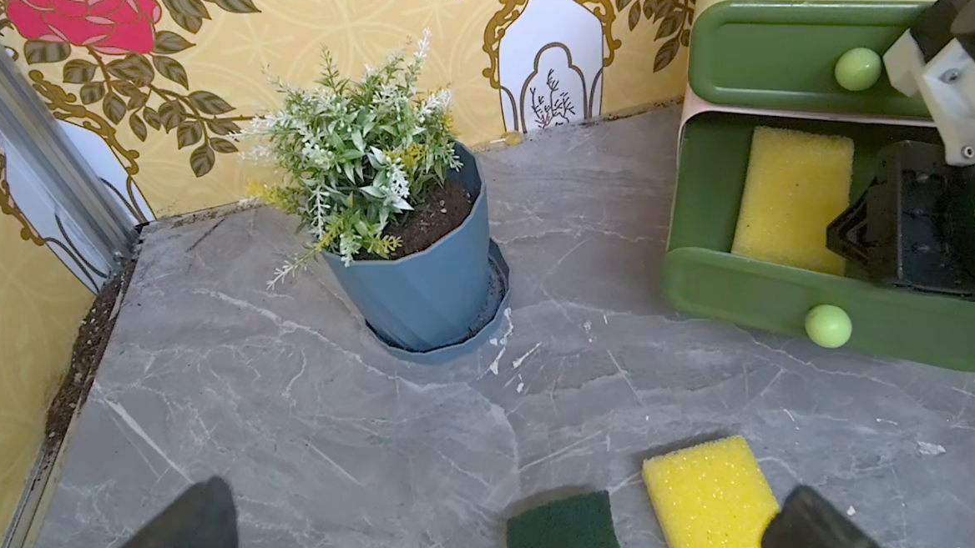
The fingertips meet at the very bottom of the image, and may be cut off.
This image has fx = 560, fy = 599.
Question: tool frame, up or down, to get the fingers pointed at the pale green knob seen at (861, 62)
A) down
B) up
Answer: B

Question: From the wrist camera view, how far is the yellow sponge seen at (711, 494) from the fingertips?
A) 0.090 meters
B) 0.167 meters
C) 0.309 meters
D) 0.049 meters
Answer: C

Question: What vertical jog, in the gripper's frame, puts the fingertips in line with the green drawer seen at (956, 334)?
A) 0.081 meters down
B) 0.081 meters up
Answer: A

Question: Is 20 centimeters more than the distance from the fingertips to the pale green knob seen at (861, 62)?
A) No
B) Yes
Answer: A

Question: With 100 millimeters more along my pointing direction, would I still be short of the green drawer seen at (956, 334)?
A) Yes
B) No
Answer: A

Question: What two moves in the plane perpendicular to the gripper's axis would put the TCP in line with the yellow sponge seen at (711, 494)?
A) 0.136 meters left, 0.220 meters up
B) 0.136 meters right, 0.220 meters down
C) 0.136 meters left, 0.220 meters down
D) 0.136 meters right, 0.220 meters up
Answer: B

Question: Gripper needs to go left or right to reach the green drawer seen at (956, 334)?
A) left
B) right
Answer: B

